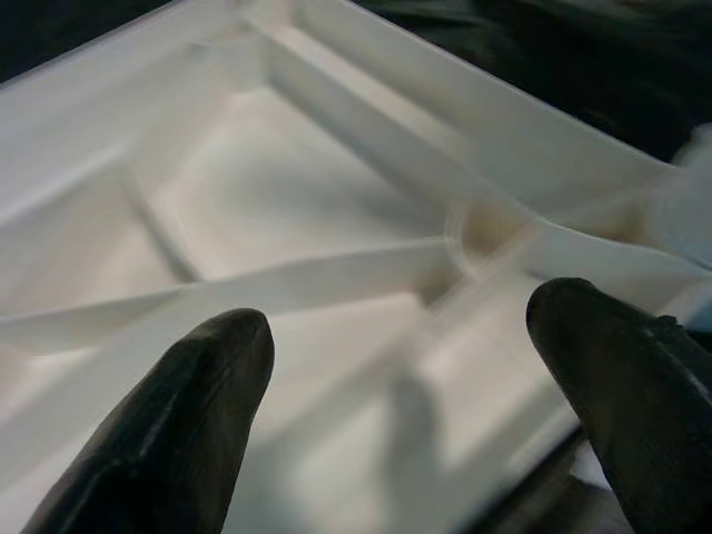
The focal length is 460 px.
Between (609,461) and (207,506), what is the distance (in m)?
0.06

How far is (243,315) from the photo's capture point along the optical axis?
0.09 meters

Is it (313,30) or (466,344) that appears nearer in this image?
(466,344)

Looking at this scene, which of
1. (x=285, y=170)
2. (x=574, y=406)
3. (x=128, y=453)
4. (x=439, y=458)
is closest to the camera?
(x=128, y=453)

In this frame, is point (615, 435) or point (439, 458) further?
point (439, 458)

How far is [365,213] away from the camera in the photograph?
18.4 cm

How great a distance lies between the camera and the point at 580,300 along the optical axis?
86mm

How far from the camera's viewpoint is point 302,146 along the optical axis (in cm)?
21.2

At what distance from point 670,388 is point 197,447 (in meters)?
0.07

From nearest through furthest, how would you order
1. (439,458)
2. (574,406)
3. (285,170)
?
(574,406) → (439,458) → (285,170)

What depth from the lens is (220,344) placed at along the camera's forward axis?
7.6 centimetres

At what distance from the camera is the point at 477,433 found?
0.442 ft

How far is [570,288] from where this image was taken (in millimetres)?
89

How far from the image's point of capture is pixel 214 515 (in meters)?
0.07

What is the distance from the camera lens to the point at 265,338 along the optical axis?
0.320ft

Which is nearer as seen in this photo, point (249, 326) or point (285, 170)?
point (249, 326)

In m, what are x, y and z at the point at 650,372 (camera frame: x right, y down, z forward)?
(0.043, 0.015, 0.066)

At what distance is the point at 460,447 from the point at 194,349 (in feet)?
0.30

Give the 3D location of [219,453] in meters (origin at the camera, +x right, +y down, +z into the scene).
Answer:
(-0.021, 0.028, 0.070)

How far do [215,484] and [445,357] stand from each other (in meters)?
0.09

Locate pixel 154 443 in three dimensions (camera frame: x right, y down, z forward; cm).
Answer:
(-2.5, 2.2, 5.7)

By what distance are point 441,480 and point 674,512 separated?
0.08m
